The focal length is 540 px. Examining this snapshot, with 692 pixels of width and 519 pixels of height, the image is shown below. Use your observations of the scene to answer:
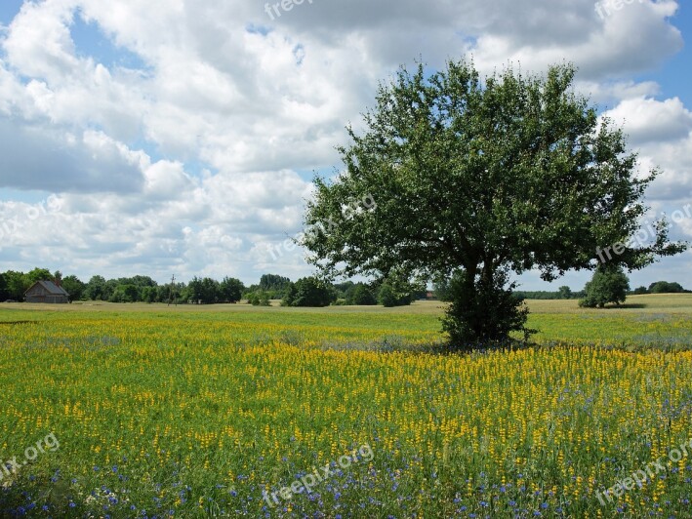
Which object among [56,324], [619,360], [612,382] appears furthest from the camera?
[56,324]

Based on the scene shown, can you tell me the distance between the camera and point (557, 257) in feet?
69.5

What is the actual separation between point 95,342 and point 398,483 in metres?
23.5

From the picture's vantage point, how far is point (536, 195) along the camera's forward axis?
2061 centimetres

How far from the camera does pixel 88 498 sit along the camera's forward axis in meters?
7.37

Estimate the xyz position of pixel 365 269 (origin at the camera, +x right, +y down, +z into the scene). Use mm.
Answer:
(869, 454, 23910)

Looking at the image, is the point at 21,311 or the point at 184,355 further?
the point at 21,311

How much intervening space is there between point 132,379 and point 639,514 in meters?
13.6

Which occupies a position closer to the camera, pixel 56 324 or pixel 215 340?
pixel 215 340

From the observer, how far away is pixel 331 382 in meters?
14.6

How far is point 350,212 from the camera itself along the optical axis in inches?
890

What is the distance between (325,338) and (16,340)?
1579 cm

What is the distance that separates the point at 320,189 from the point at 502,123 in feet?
27.6

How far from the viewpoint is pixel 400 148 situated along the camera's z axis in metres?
23.1

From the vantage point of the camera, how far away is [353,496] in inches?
274

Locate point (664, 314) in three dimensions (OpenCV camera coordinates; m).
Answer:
(34.46, 5.97, 58.37)

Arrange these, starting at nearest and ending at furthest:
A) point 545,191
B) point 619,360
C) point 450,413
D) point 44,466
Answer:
point 44,466 → point 450,413 → point 619,360 → point 545,191

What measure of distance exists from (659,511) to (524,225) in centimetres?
1378

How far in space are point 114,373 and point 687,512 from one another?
1558 centimetres

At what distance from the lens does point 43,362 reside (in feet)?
65.2

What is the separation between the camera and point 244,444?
943 cm

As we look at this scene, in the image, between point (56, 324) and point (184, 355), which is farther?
point (56, 324)

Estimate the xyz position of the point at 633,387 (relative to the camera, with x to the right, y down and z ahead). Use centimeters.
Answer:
(626, 279, 1172)
